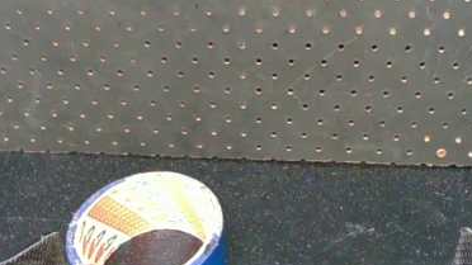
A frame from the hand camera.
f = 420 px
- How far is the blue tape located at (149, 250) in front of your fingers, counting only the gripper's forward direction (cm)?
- About 13.0 cm
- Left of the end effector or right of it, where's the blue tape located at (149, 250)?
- Left
